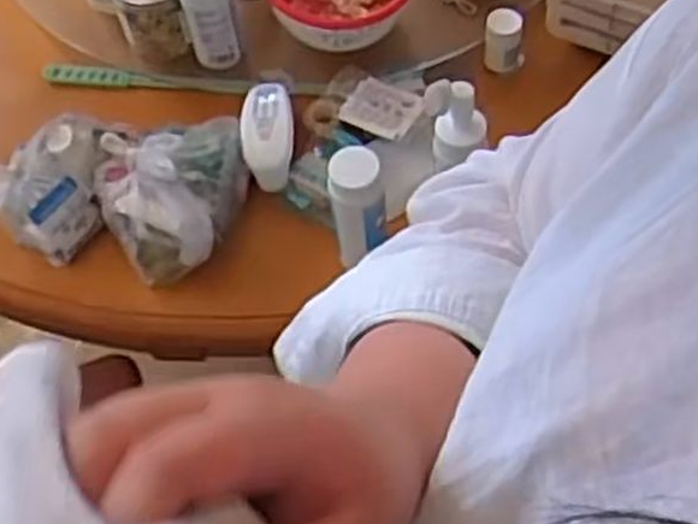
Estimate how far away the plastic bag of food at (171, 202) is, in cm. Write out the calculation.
Edges: (170, 127), (170, 284)
Physical size ≈ 14.7 cm
Size in pixels = 284 − 127 = 157 px
Focal length ≈ 950 px
Depth = focal length × physical size ÷ size in pixels = 950 × 14.7 ÷ 157 = 88.9 cm
